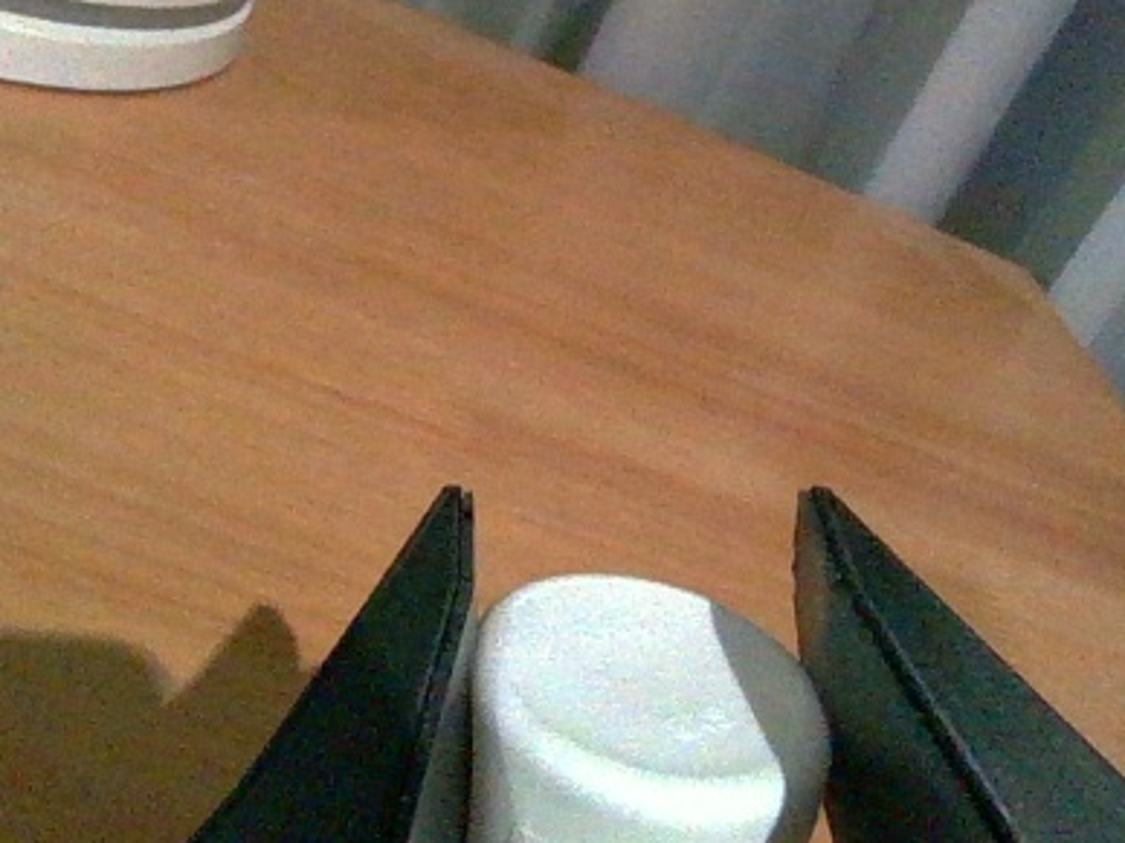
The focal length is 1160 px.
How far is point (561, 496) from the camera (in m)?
0.22
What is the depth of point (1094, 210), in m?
0.47
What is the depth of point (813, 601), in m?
0.09
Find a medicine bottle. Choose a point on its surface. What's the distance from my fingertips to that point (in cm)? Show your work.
Where the fingertips would meet: pixel (625, 542), depth ~ 10.0 cm
Medicine bottle: pixel (636, 737), depth ~ 7.9 cm
Ahead = object depth - fingertip depth = 7.9 - 10.0 = -2.1 cm
Right of the fingertips ~ -0.1 cm
Down from the fingertips ~ 0.9 cm
Total distance = sqrt(ahead**2 + right**2 + down**2) = sqrt((-2.1)**2 + (-0.1)**2 + 0.9**2) = 2.3 cm
